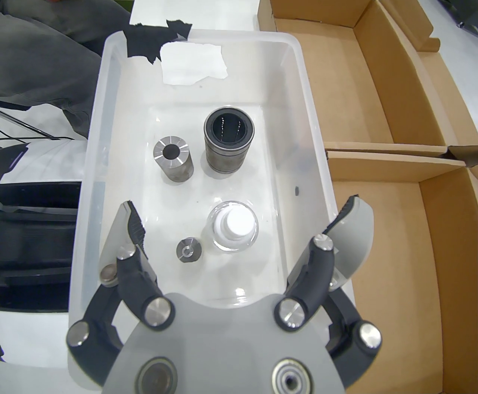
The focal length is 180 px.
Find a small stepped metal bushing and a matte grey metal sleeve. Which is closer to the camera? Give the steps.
Small stepped metal bushing: at (188, 249), depth: about 16.7 cm
Matte grey metal sleeve: at (172, 160), depth: about 18.9 cm
Depths: 16.7 < 18.9
Closer to the camera: small stepped metal bushing
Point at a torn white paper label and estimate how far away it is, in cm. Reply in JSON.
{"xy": [194, 68], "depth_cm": 20.8}
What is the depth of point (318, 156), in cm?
15.1
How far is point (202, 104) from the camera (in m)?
0.263
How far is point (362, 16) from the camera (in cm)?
31.4
